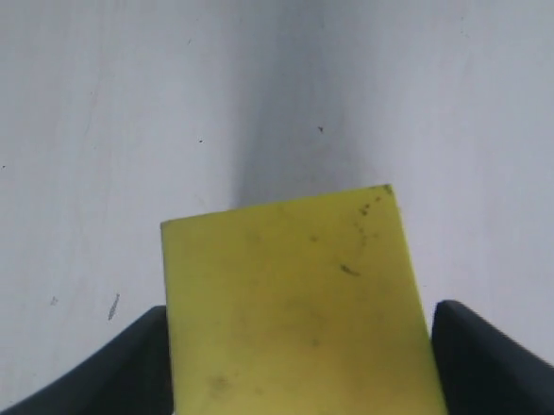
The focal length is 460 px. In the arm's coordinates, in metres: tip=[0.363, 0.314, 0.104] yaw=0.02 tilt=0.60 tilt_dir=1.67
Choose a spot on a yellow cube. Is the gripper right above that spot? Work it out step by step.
Yellow cube: pixel (293, 312)
Where the gripper would land: (306, 339)
Offset right in the picture ≈ -0.003 m
Offset up in the picture ≈ 0.007 m
Picture right, in the arm's axes = (cos(yaw), sin(yaw)) = (cos(0.02), sin(0.02)) = (1.000, 0.020)
Picture up, in the arm's axes = (-sin(yaw), cos(yaw)) = (-0.020, 1.000)
Move = offset right · picture right + offset up · picture up = -0.003 · (1.000, 0.020) + 0.007 · (-0.020, 1.000) = (-0.003, 0.007) m
Goal = tip + move = (0.363, 0.314) + (-0.003, 0.007) = (0.360, 0.321) m
Distance to move = √((-0.003)² + 0.007²) = 0.008 m
Lined up (within 0.02 m)? 0.008 < 0.02, so yes
